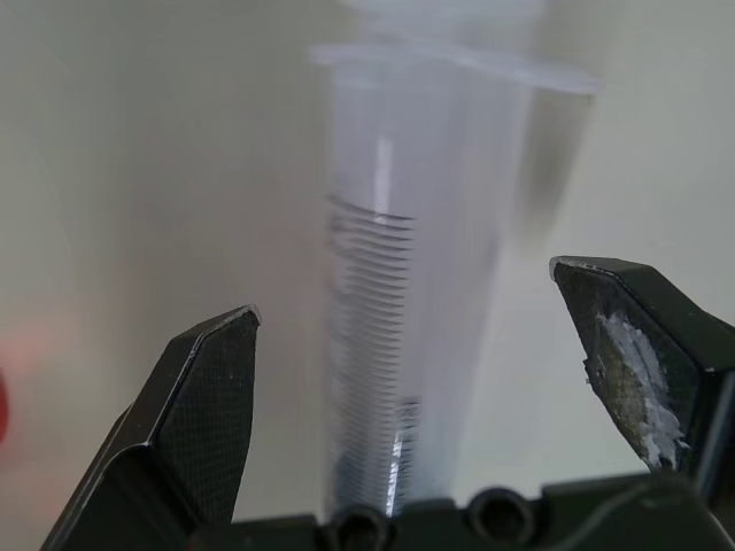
* **the surface at (245, 302) camera depth:** 112 mm
* **the surface at (407, 403) depth estimate:** 105 mm
* **the surface at (686, 308) distance to camera:** 67 mm
* **d(the surface at (245, 302), the surface at (164, 498)):** 56 mm
* **farther one between the surface at (570, 150) and the surface at (164, 498):** the surface at (570, 150)
* **the surface at (402, 309) z-depth:** 97 mm
